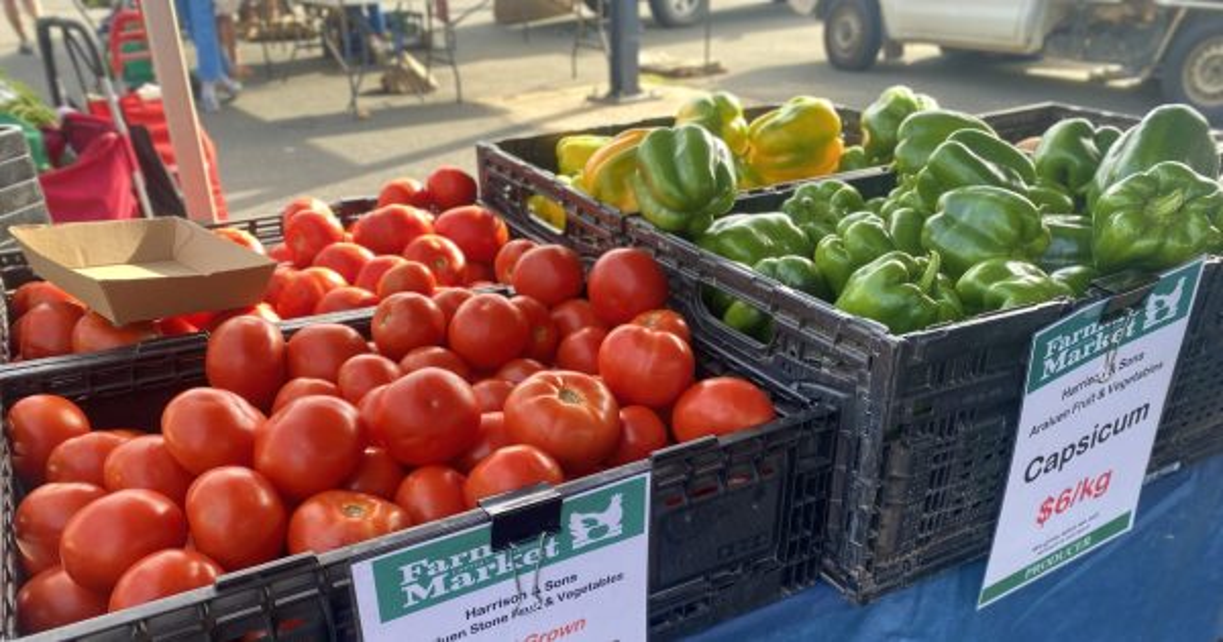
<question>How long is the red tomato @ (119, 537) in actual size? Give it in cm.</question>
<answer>8.3</answer>
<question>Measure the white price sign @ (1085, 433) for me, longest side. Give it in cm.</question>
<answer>29.4</answer>
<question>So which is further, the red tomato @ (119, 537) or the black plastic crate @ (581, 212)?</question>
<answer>black plastic crate</answer>
